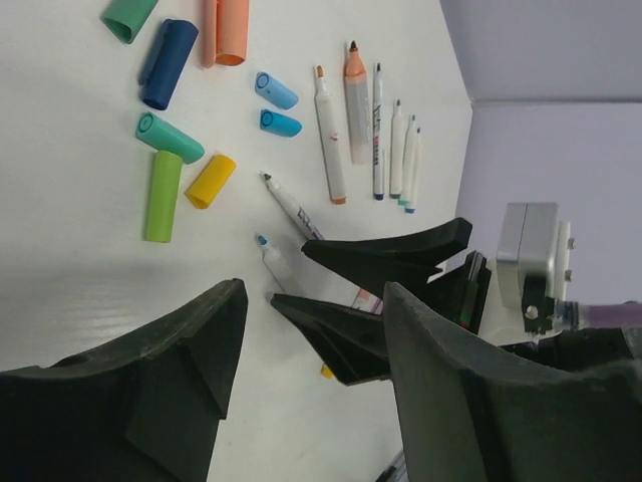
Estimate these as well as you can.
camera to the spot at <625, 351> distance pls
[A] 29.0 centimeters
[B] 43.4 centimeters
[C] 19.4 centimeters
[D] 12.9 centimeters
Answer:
C
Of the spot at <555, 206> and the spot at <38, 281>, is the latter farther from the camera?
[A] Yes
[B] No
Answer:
B
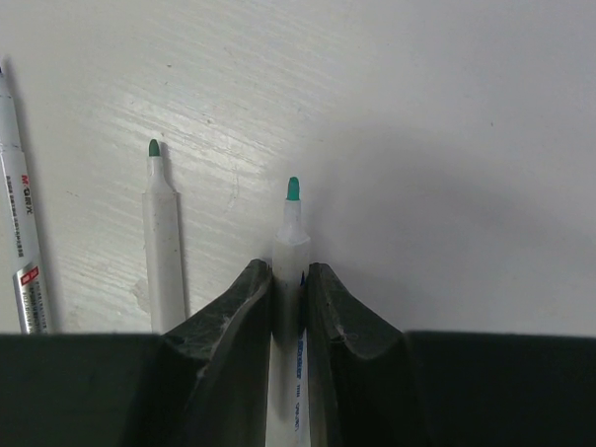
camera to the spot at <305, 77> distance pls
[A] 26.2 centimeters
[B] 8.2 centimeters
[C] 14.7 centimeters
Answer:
C
